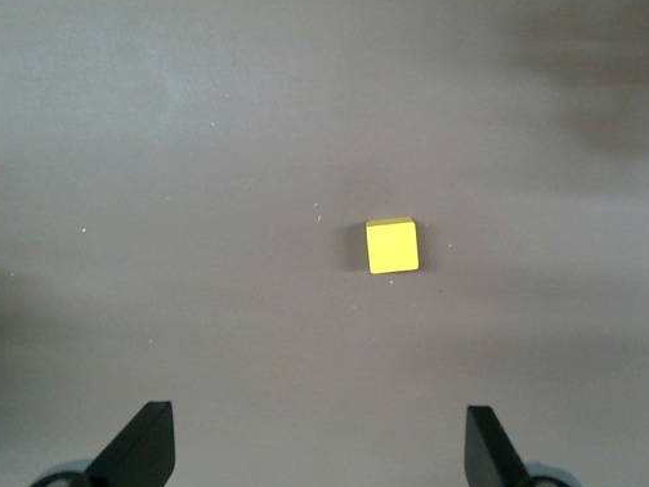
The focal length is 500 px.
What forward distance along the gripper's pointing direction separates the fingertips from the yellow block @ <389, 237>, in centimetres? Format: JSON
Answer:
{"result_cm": 34.4}
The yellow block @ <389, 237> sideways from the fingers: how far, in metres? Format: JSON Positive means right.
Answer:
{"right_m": 0.047}
